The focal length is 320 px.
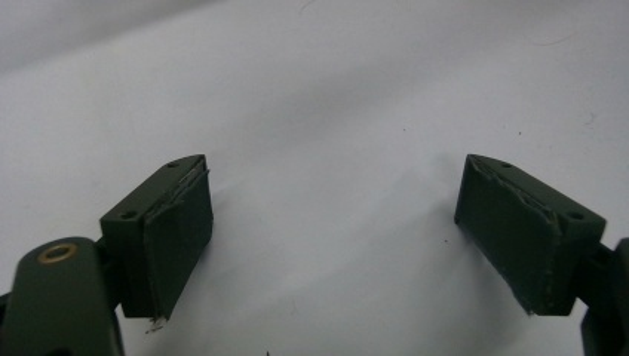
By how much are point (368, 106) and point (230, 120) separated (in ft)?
0.177

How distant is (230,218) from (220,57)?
73 millimetres

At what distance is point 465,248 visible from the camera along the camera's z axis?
10.3 centimetres

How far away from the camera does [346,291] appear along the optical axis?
97mm

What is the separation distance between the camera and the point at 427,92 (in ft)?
0.427

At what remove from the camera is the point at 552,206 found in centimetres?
6.7

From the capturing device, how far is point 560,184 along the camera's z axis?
0.113 m

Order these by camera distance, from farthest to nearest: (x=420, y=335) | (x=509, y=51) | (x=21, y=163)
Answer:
(x=509, y=51), (x=21, y=163), (x=420, y=335)

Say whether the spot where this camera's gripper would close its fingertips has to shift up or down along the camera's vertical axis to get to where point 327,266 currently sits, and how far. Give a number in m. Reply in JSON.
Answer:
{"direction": "down", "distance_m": 0.020}

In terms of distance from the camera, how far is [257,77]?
133 millimetres

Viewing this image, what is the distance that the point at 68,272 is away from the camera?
0.057 m

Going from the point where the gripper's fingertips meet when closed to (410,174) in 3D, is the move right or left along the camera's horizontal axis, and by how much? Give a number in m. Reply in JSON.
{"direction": "right", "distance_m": 0.024}

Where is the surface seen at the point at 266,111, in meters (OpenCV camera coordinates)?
(-0.019, -0.026, 0.125)

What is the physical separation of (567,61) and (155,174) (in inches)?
6.61

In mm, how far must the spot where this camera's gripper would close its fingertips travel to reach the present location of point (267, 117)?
43

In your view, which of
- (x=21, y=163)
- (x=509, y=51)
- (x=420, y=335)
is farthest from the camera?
(x=509, y=51)

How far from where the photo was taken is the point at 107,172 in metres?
0.113

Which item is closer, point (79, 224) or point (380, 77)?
point (79, 224)

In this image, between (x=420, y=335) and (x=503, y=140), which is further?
(x=503, y=140)

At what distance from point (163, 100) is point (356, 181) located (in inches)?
3.25

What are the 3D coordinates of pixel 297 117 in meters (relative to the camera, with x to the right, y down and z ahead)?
(-0.007, -0.023, 0.124)

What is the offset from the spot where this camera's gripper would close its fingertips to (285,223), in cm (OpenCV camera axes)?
(-1.9, 0.7, -0.7)

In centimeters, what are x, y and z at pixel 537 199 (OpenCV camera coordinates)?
(4.9, 0.5, 7.0)

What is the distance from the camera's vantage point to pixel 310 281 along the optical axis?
0.098m

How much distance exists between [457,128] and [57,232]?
14.5 centimetres

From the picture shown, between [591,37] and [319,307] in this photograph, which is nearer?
[319,307]

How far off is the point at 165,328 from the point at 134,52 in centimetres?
11.3
